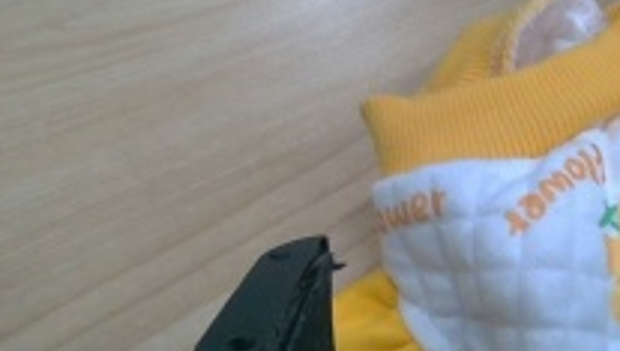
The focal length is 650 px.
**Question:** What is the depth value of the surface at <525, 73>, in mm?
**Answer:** 155 mm.

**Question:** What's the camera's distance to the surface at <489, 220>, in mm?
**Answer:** 134 mm.

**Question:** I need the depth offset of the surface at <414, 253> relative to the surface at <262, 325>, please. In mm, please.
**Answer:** 73 mm.

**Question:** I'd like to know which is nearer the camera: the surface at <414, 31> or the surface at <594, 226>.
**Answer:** The surface at <594, 226>.

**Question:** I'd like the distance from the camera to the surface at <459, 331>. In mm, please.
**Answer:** 141 mm.

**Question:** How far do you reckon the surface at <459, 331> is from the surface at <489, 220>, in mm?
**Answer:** 27 mm.

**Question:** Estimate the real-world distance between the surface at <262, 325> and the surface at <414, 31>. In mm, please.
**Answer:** 186 mm.

